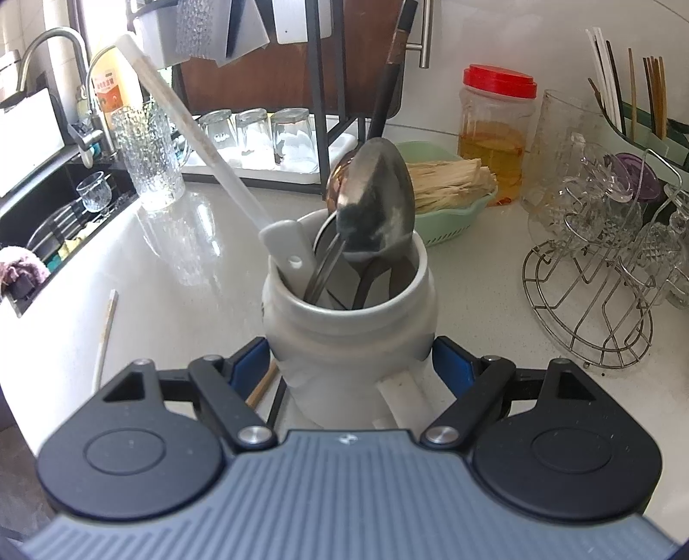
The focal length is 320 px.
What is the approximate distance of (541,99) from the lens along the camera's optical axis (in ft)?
1.055

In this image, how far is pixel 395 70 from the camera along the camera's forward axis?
0.126 meters

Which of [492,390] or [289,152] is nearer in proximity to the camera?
[492,390]

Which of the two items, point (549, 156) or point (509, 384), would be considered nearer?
point (509, 384)

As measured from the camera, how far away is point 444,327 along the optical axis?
0.248 metres

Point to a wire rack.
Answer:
[594,301]

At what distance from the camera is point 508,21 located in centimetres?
28.0

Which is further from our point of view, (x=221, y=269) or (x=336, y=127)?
(x=336, y=127)

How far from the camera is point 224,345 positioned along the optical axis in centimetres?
24.2

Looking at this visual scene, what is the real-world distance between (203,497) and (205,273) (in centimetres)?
29.5

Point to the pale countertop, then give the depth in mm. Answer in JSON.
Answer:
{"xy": [193, 267], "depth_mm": 310}

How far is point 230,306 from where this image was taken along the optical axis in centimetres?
27.1

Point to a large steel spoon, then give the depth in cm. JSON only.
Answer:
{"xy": [374, 202], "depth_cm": 10.4}

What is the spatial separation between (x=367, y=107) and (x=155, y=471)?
1.341ft

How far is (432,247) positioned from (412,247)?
0.675 feet

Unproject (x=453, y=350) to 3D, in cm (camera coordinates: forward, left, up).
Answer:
(10.8, -3.7, -3.1)

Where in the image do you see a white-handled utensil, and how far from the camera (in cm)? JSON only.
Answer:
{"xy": [181, 112], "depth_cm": 9.4}

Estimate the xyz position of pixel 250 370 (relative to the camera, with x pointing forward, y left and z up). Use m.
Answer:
(0.105, 0.035, -0.038)

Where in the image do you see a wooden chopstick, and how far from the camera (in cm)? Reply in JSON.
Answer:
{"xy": [105, 331], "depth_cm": 24.3}

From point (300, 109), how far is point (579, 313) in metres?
0.413

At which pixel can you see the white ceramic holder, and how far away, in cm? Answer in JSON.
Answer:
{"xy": [349, 327], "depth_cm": 9.8}

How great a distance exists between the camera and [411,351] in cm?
10.8

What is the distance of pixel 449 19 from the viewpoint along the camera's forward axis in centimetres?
30.9
